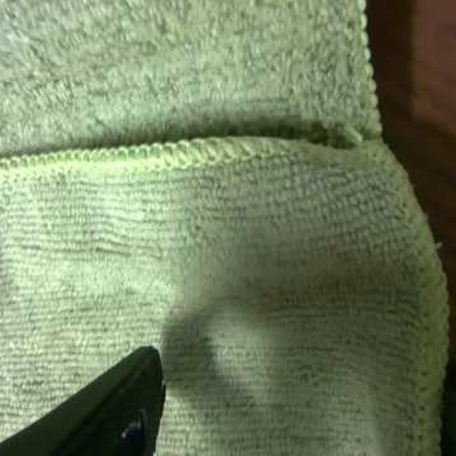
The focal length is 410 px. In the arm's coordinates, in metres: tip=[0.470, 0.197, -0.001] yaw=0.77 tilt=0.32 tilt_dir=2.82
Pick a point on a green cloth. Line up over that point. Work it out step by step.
Green cloth: at (232, 248)
Spot straight below the gripper: (280, 376)
Gap right in the picture ≈ -0.010 m
Gap up in the picture ≈ 0.031 m
Picture right, in the arm's axes = (cos(yaw), sin(yaw)) = (cos(0.77), sin(0.77)) = (0.718, 0.696)
Picture up, in the arm's axes = (-sin(yaw), cos(yaw)) = (-0.696, 0.718)
Move = gap right × picture right + gap up × picture up = -0.010 × (0.718, 0.696) + 0.031 × (-0.696, 0.718) = (-0.029, 0.015) m
Target = tip + move = (0.470, 0.197) + (-0.029, 0.015) = (0.441, 0.212) m
Length of the move = √((-0.029)² + 0.015²) = 0.033 m
Lined up before moving (within 0.02 m)? 0.033 ≥ 0.02, so no
